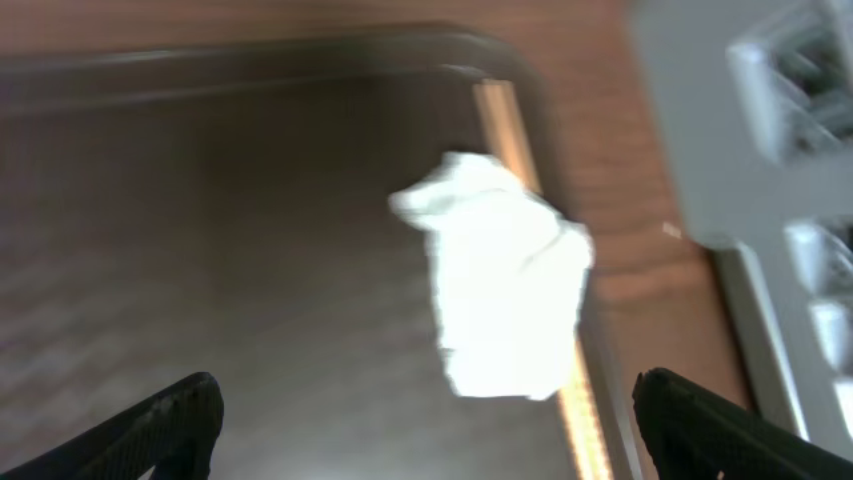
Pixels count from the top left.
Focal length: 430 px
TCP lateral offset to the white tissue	4 centimetres to the right
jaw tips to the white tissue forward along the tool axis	12 centimetres
